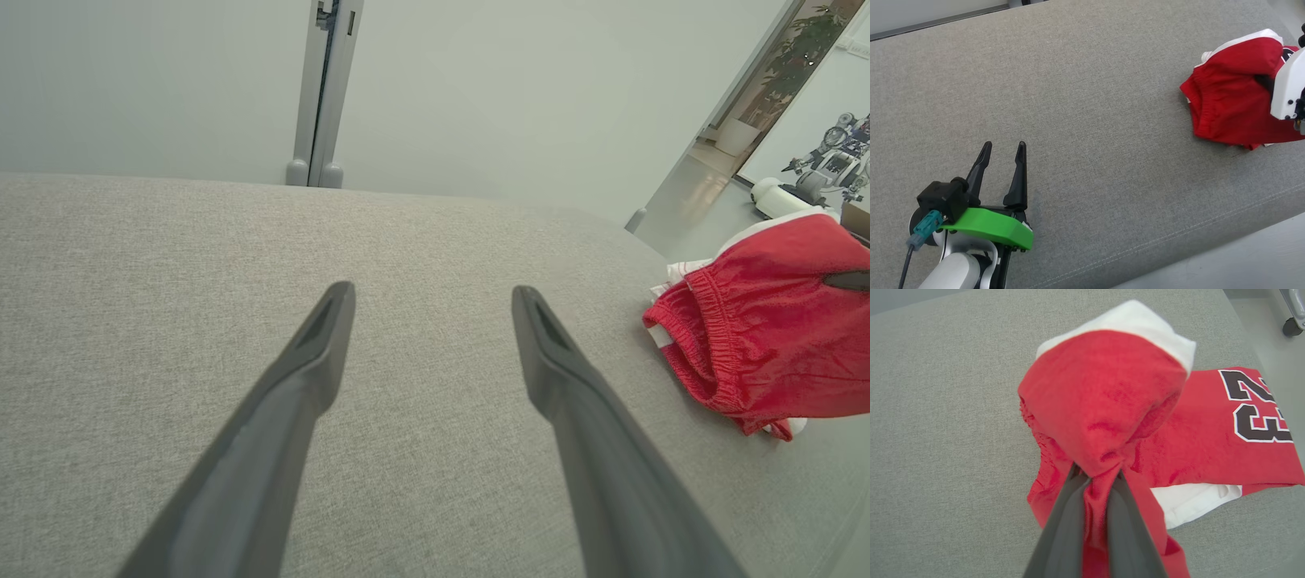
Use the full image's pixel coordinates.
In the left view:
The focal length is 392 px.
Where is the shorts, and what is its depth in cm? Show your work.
Location: (777, 338)
Edge pixels: (729, 239), (840, 417)
Size in the image = √((840 − 729)² + (417 − 239)²) = 210 px
Physical size ≈ 15.4 cm
Depth = focal length × physical size ÷ size in the image = 392 × 15.4 ÷ 210 = 28.7 cm
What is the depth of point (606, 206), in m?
1.201
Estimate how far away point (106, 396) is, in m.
0.187
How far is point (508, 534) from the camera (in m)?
0.201
